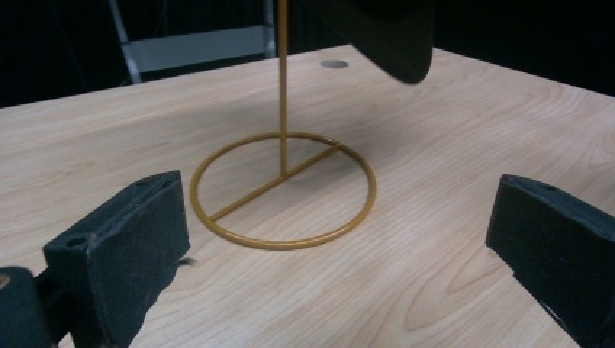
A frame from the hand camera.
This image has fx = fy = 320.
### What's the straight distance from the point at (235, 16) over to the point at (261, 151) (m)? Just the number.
2.013

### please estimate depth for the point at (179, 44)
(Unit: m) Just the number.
1.600

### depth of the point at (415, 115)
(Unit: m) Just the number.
0.393

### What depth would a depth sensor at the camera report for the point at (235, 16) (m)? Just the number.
2.018

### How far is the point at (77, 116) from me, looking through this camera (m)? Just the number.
0.380

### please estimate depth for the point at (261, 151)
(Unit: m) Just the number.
0.318

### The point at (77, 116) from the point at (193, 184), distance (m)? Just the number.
0.229

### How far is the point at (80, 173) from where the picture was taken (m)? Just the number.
0.287

